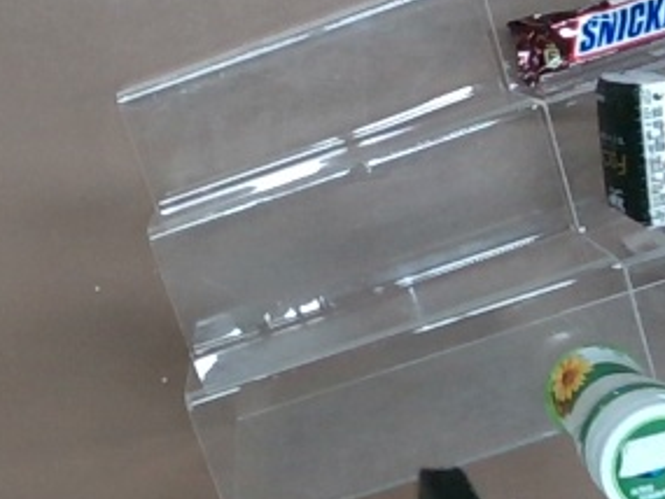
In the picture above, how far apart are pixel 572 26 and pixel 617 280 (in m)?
0.140

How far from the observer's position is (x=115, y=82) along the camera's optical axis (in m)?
0.568

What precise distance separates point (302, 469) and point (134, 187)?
0.664ft

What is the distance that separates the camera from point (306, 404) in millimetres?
571

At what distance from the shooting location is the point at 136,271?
59.9 centimetres

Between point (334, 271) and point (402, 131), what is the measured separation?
0.100 metres

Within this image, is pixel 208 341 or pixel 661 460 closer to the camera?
pixel 661 460

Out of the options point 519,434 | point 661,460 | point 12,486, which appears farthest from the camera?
point 12,486

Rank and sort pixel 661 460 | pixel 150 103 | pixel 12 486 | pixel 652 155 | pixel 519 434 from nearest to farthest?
pixel 661 460 < pixel 652 155 < pixel 519 434 < pixel 150 103 < pixel 12 486

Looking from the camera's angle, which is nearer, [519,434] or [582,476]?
[519,434]

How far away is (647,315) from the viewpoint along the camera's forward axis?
0.512 meters

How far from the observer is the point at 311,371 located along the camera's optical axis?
0.598 m

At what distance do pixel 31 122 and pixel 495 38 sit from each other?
11.66 inches

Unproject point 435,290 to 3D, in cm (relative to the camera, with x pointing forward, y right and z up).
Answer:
(60.0, 6.4, -2.5)

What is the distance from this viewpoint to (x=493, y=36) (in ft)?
1.891

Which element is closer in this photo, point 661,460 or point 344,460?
point 661,460

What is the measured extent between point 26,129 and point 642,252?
369 mm

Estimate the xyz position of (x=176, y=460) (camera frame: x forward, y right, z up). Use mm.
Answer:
(632, -106, -142)

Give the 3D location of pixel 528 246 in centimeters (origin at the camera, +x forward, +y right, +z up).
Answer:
(60.7, 12.3, 0.3)

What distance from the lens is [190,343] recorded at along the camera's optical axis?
2.001 feet

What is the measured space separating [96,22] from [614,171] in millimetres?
315

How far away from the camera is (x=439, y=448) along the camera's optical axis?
53.0cm

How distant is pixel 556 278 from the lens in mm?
527
